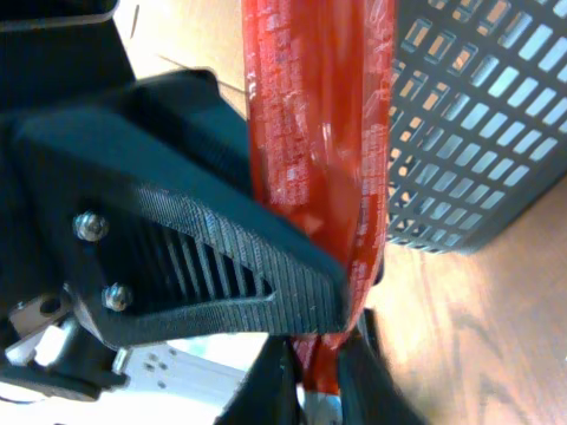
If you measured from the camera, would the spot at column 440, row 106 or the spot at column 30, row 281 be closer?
spot at column 30, row 281
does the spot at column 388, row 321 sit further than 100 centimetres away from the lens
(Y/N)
N
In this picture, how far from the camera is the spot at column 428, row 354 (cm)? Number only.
49.6
